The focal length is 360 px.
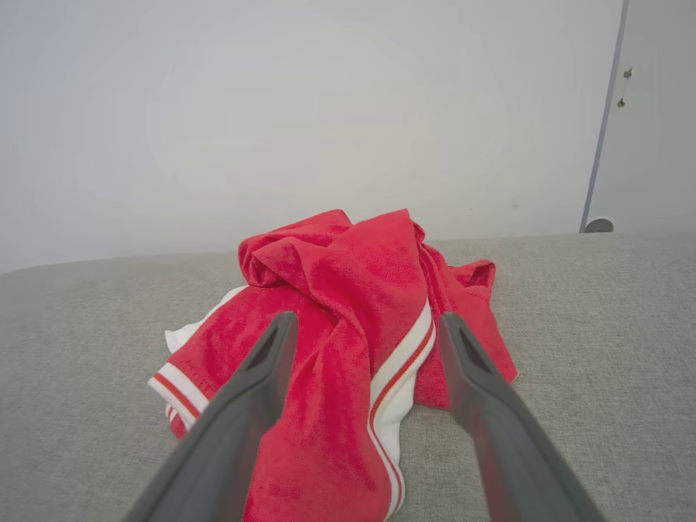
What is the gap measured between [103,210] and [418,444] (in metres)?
0.75

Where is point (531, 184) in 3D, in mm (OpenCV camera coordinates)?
(272, -114, 524)

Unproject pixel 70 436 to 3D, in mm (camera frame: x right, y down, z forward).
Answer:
(-182, 114, 229)

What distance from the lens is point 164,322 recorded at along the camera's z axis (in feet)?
1.07

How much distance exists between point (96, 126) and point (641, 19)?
0.81m

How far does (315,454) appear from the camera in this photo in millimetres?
147

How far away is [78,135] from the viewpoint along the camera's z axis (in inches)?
25.06

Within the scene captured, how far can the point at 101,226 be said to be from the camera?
72.1 cm

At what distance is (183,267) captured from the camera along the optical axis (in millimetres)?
448

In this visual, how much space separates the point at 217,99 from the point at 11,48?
1.148 feet

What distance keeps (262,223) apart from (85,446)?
46.3cm

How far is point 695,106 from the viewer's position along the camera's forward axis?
472 millimetres

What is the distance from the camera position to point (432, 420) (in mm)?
191

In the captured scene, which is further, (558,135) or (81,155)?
(81,155)

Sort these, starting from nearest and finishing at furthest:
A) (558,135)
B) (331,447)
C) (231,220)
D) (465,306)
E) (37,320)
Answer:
(331,447) < (465,306) < (37,320) < (558,135) < (231,220)

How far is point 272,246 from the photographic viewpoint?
0.21 m

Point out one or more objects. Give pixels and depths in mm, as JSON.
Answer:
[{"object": "shirt", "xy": [350, 275], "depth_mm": 180}]

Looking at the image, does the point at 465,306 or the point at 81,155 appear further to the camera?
the point at 81,155
